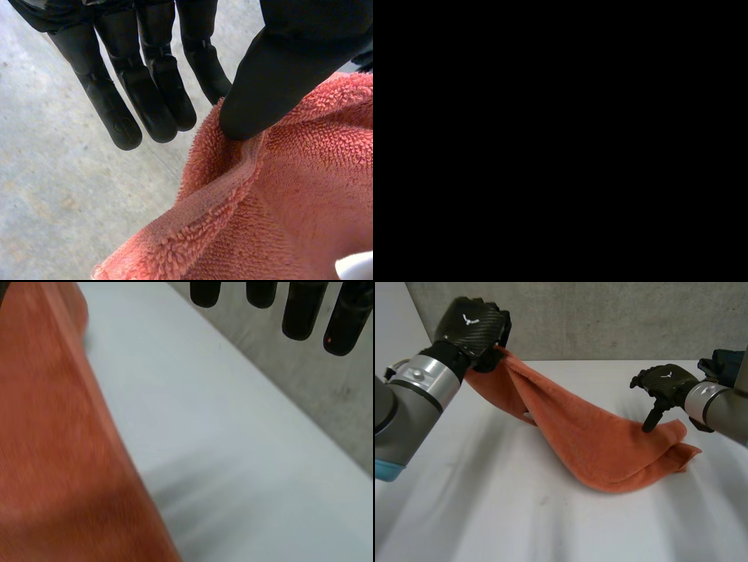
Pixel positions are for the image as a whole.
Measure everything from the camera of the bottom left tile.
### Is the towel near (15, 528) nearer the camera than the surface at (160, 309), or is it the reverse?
The towel near (15, 528)

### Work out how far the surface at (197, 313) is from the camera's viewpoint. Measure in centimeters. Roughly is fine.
71 centimeters

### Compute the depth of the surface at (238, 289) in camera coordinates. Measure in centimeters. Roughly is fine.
66 centimeters

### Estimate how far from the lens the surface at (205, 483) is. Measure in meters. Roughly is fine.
0.34 meters

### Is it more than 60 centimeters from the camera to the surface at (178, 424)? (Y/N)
N

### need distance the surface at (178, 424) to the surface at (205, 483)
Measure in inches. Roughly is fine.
3 inches

